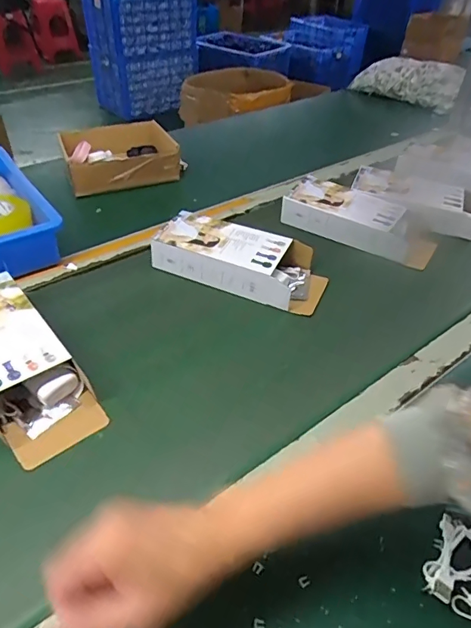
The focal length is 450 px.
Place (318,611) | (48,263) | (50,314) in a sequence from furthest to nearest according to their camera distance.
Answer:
1. (48,263)
2. (50,314)
3. (318,611)

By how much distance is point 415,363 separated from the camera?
55.8 centimetres

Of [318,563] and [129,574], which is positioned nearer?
[129,574]

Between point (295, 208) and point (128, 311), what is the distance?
332mm

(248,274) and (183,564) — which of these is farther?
(248,274)

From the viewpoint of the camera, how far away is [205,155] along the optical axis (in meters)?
1.511

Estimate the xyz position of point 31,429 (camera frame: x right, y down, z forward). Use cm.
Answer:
(-21.5, 12.2, 47.7)

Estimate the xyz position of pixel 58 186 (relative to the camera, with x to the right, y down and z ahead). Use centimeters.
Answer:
(-33.2, -24.0, 85.0)

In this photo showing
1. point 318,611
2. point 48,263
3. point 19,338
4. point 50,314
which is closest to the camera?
point 318,611

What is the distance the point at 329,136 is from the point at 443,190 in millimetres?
628

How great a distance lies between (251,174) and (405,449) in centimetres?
134.3

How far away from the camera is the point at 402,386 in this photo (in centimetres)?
53.2

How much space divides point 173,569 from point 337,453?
0.452ft

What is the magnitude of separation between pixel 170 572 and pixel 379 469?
0.518 feet

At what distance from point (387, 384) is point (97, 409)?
0.332m

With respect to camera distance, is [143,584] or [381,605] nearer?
[143,584]

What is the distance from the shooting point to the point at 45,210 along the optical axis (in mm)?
669

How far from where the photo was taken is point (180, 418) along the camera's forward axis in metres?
0.600

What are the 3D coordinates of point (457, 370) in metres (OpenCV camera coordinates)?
(0.276, 0.071, 0.563)

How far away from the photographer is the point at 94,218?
0.855 metres

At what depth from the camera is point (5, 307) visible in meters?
0.540

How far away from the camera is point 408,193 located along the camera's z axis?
78.7 centimetres

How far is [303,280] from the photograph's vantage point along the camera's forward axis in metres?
0.672
